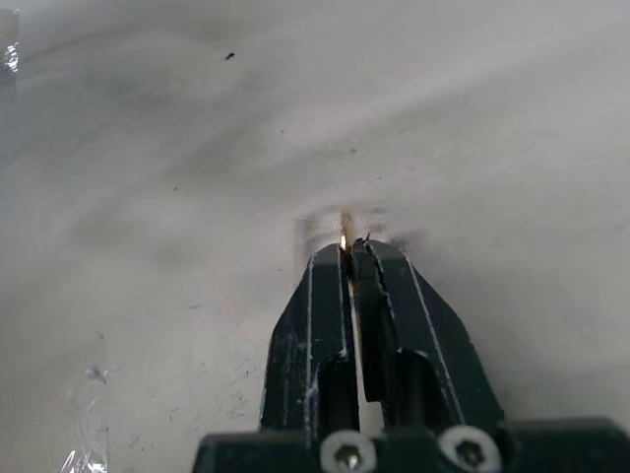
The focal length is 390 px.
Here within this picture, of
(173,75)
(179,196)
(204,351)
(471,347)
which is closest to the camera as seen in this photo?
(471,347)

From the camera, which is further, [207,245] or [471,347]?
[207,245]

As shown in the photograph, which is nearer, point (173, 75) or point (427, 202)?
point (427, 202)

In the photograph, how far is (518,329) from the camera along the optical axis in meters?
0.104

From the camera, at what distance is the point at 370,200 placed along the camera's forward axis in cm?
13.7

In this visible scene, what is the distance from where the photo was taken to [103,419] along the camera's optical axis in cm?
11.3

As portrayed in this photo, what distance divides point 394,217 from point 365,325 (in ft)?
0.219

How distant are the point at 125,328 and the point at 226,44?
0.519ft

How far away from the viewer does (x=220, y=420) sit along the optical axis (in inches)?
4.20

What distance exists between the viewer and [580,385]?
95mm

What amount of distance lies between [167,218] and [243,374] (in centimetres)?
7.0

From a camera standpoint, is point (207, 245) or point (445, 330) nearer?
point (445, 330)

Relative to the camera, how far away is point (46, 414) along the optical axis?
0.382ft

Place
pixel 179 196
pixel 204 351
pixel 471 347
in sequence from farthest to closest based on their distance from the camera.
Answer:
pixel 179 196, pixel 204 351, pixel 471 347

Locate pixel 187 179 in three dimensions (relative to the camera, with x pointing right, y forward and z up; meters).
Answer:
(-0.051, 0.159, 0.023)

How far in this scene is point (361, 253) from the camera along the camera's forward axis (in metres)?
0.085

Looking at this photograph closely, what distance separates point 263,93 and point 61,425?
0.150m

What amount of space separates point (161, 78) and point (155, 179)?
7.5 centimetres

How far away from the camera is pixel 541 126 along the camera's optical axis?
13.9 centimetres

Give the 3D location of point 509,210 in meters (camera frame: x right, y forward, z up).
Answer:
(0.064, 0.125, 0.008)

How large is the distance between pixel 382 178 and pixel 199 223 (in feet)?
0.229

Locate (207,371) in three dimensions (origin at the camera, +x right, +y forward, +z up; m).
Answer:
(-0.031, 0.115, -0.040)

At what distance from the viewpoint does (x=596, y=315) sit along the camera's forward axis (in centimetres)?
10.3
